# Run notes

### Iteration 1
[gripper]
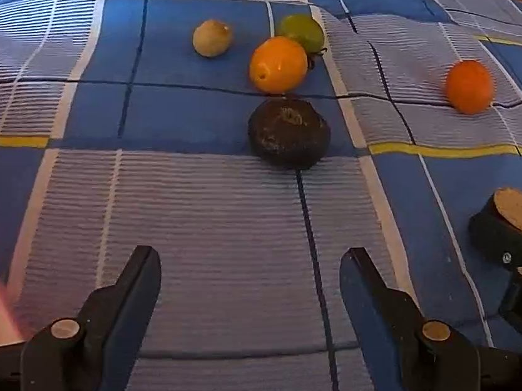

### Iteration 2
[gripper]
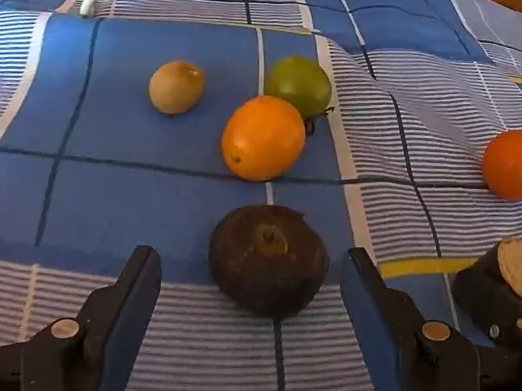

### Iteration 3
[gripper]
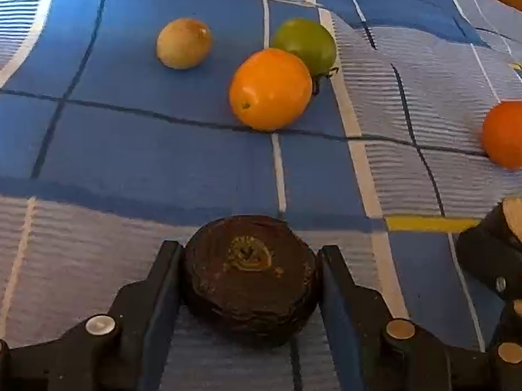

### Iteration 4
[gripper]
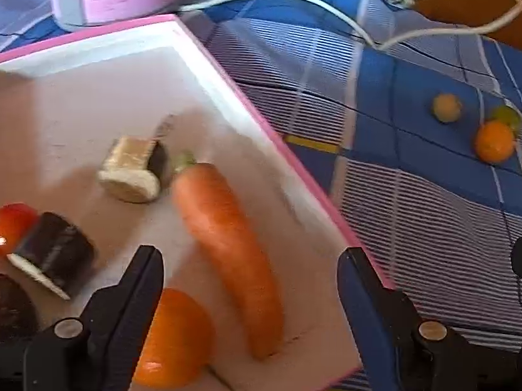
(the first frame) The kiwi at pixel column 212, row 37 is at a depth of 24.5 cm.
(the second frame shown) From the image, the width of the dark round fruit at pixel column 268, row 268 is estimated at 4.3 cm.
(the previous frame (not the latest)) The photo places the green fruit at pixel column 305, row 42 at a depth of 18.1 cm.
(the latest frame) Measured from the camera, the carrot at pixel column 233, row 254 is 16.4 cm away.
